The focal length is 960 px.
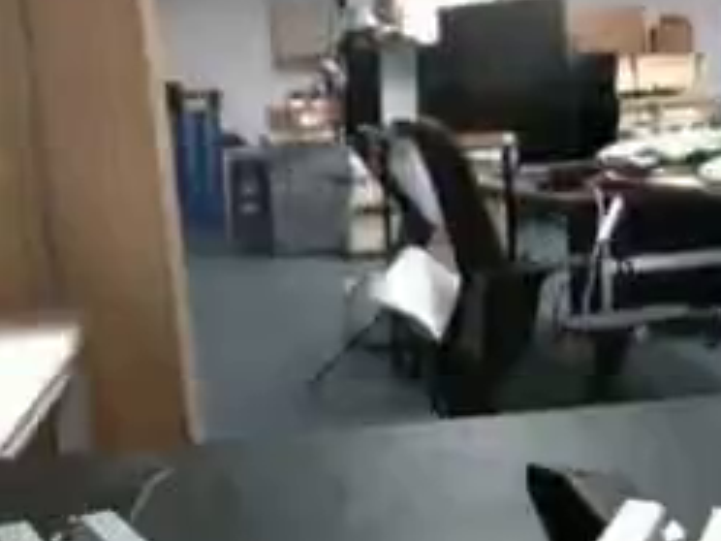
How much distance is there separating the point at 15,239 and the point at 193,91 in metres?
5.662

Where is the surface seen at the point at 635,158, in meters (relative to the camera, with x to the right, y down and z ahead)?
(0.667, -0.274, 2.380)

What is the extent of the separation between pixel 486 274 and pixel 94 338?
791 mm

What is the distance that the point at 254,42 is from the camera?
22.529 feet

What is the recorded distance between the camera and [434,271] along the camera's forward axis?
3.643m

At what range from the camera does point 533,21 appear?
2.503 m

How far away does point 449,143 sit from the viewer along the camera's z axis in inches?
70.05

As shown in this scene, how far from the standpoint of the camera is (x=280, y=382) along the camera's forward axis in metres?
3.676

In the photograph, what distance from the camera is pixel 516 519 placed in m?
0.530

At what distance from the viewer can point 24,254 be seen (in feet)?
4.725

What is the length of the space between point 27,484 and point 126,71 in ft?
1.943

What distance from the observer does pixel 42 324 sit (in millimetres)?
1180

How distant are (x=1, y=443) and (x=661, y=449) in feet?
1.646

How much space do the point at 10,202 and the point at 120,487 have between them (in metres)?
0.926

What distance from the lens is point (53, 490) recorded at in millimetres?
620

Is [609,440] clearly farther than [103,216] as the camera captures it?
No

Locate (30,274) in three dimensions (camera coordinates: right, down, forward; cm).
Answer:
(-50.6, 0.7, 144.2)

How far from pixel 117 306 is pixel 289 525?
2.510 feet

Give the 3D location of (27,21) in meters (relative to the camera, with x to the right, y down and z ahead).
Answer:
(-0.489, -0.364, 1.373)
